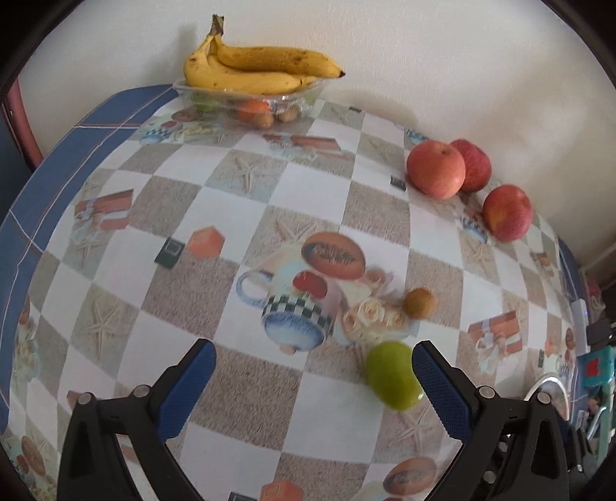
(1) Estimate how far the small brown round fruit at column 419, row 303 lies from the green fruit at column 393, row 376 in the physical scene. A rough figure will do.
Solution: about 6 cm
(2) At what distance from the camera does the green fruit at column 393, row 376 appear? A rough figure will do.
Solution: about 13 cm
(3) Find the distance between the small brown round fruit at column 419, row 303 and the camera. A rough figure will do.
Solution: about 16 cm
